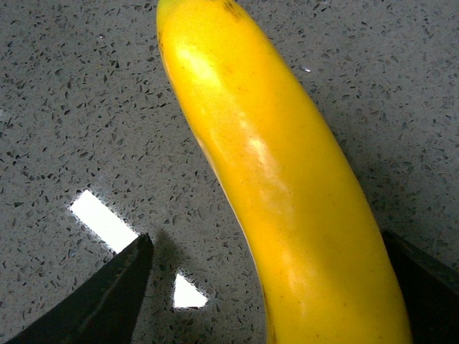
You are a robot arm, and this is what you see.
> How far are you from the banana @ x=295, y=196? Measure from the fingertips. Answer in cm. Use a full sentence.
The gap between the jaw tips and the banana @ x=295, y=196 is about 3.3 centimetres.
